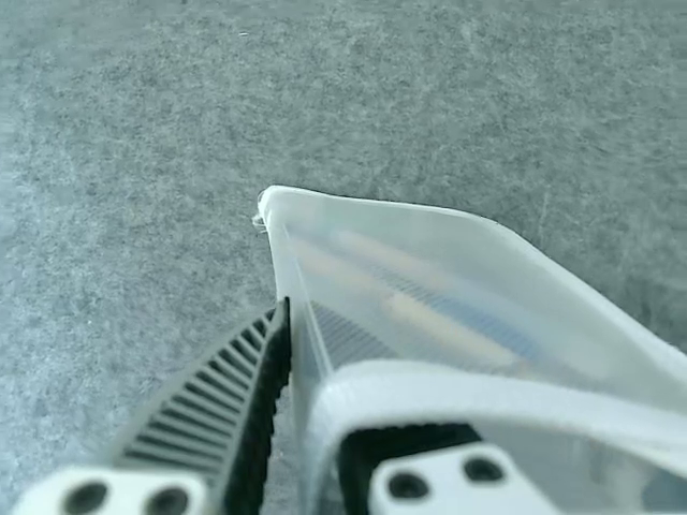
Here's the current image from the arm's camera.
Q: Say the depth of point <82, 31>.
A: Looking through the camera, point <82, 31> is about 0.340 m away.
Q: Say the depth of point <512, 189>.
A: Looking through the camera, point <512, 189> is about 0.320 m away.
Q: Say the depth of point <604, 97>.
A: Looking through the camera, point <604, 97> is about 0.346 m away.
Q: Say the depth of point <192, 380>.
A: Looking through the camera, point <192, 380> is about 0.099 m away.
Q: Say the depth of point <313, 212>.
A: Looking through the camera, point <313, 212> is about 0.290 m away.
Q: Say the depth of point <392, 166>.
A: Looking through the camera, point <392, 166> is about 0.320 m away.
